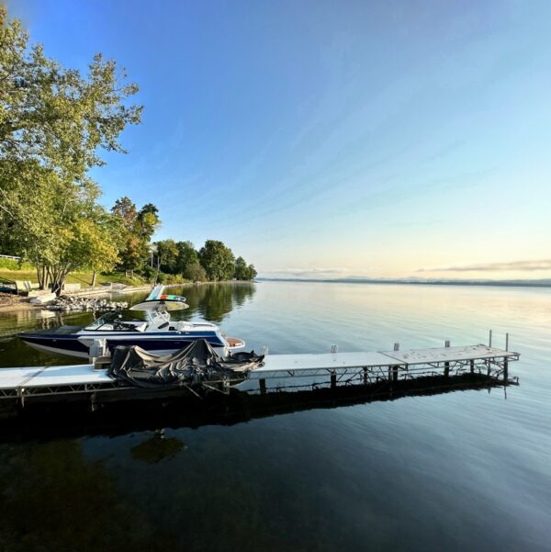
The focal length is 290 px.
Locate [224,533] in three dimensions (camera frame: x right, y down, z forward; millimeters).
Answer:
(-896, 4522, 5082)

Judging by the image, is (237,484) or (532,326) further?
(532,326)

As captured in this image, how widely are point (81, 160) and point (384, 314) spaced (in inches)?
1401

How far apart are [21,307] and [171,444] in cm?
3208

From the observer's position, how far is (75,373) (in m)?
9.82

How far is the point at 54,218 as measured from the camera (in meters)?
29.1

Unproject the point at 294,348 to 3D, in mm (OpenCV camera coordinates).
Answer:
(1244, 4794, 19094)

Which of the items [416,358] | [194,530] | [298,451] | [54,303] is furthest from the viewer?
[54,303]

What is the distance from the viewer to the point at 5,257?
4544 centimetres

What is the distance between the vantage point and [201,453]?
7.45 m

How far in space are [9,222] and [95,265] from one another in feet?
56.7

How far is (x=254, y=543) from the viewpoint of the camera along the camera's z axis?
493 centimetres

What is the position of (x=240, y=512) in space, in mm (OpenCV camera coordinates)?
(-678, 4545, 5543)

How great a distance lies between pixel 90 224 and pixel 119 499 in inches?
1703

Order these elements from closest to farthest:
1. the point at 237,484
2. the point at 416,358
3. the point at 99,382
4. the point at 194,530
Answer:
the point at 194,530
the point at 237,484
the point at 99,382
the point at 416,358

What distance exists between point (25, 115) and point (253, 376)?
17909 mm

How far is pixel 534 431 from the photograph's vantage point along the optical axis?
9672 mm

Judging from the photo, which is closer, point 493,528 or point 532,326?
point 493,528

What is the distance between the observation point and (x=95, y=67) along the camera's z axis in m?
15.9

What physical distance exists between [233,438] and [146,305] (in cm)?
860

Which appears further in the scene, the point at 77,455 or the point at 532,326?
the point at 532,326

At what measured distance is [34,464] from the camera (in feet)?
22.0

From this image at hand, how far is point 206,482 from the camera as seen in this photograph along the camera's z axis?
20.8ft
